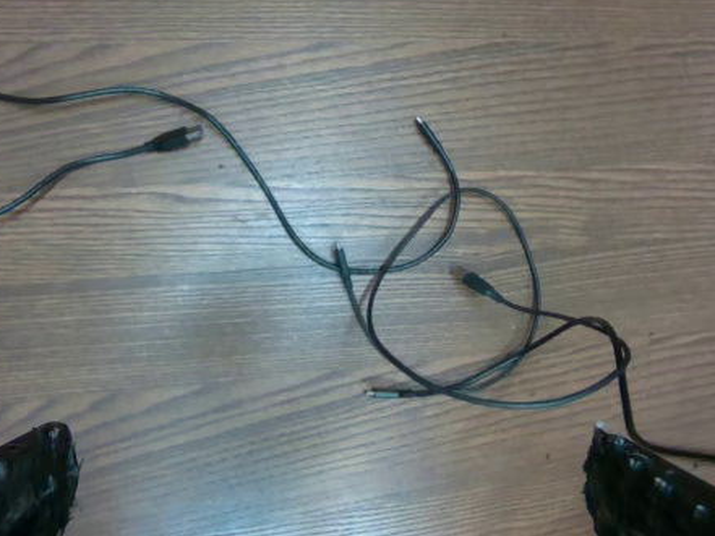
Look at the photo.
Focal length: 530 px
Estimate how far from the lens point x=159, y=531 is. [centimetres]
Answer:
41 cm
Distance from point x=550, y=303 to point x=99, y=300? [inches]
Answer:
15 in
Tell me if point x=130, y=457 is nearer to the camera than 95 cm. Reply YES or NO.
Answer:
YES
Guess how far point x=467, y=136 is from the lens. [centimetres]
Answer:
48 cm
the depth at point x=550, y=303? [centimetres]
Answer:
48 cm
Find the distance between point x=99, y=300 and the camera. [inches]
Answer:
16 in
